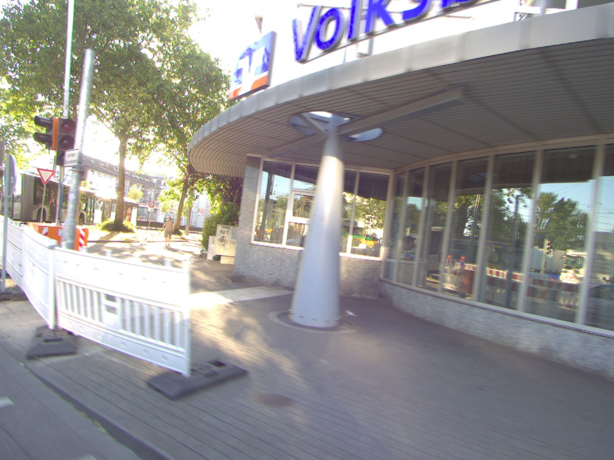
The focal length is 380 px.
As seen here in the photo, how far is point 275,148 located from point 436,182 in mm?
3443

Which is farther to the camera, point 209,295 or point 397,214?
point 397,214

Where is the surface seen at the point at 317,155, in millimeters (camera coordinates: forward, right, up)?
(8444, 227, 1597)

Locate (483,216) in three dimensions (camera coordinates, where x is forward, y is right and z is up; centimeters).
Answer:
(675, 311, 23)

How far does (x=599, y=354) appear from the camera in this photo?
4931 mm

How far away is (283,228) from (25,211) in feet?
63.0

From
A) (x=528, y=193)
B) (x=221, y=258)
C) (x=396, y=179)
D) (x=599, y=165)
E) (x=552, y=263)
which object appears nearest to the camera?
(x=599, y=165)

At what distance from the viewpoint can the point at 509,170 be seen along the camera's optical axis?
6.41m

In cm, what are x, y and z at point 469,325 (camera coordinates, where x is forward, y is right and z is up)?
(632, 270, -153)

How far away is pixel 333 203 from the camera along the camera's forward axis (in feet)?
19.9

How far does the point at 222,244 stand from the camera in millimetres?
13058

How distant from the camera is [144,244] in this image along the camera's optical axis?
1916 cm

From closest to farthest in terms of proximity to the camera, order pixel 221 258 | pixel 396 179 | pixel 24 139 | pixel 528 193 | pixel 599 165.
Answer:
pixel 599 165 → pixel 528 193 → pixel 396 179 → pixel 221 258 → pixel 24 139

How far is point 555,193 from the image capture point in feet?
19.1

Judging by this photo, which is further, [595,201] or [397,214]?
[397,214]

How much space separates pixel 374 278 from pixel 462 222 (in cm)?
262

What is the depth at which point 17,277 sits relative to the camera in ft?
20.2

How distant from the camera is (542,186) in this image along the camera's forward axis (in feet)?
18.8

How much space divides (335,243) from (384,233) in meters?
3.34

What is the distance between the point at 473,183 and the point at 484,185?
0.25 metres

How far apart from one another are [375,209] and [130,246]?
12.2 metres

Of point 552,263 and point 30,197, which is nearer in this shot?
point 552,263

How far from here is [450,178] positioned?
7534 mm
